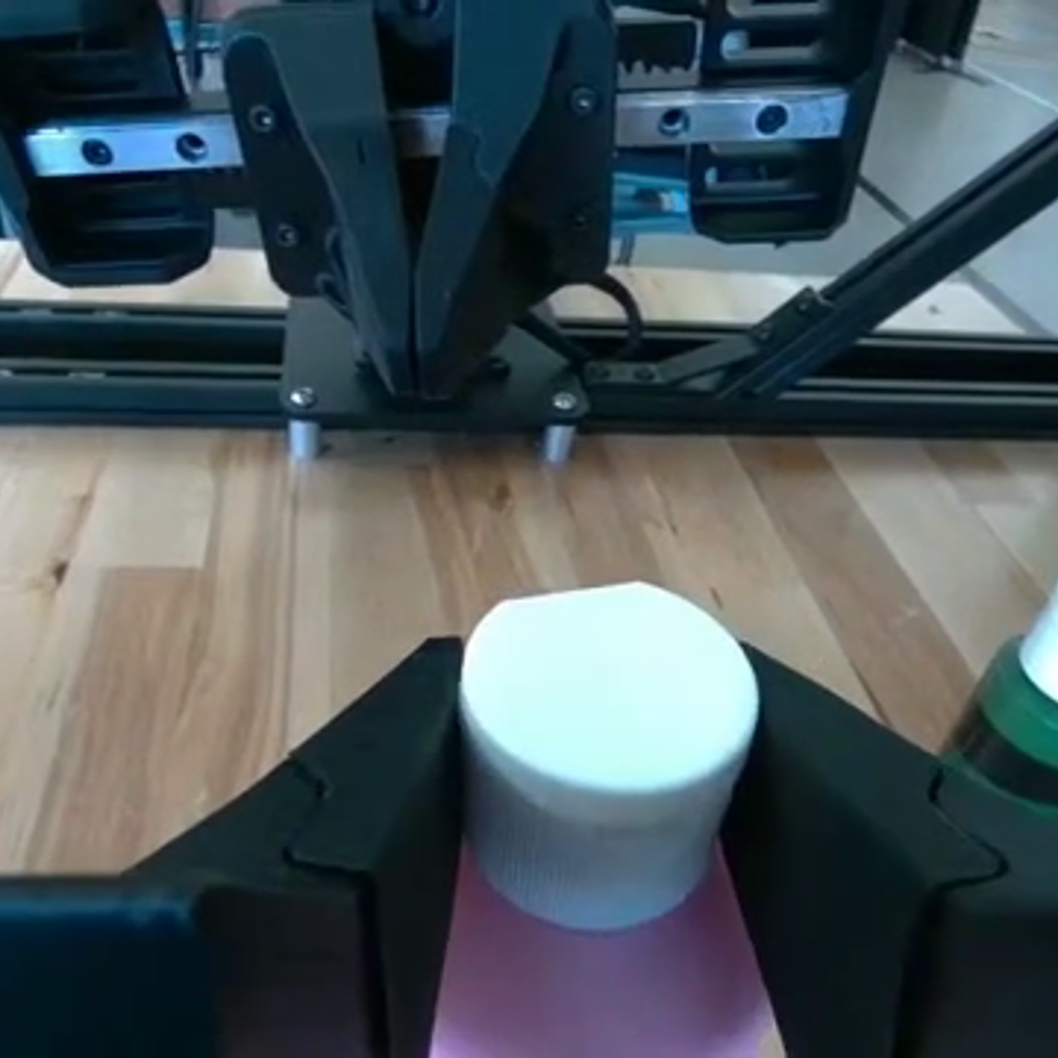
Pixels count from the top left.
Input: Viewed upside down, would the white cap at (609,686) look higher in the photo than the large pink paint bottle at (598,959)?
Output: no
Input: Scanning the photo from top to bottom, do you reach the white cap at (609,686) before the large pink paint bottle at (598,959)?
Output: yes
